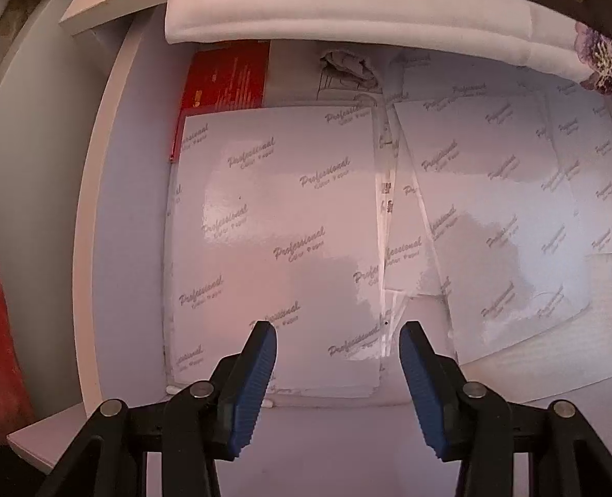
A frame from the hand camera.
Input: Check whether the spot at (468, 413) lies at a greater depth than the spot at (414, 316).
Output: no
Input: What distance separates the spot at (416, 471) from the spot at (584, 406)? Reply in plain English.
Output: The segment joining the spot at (416, 471) and the spot at (584, 406) has a length of 15.2 cm.
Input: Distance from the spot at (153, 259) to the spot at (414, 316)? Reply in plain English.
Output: The real-world distance between the spot at (414, 316) and the spot at (153, 259) is approximately 16.6 cm.
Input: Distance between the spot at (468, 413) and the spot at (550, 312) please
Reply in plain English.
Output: The spot at (468, 413) and the spot at (550, 312) are 17.6 cm apart.
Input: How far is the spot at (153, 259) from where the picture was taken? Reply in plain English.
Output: Looking through the camera, the spot at (153, 259) is about 18.6 cm away.
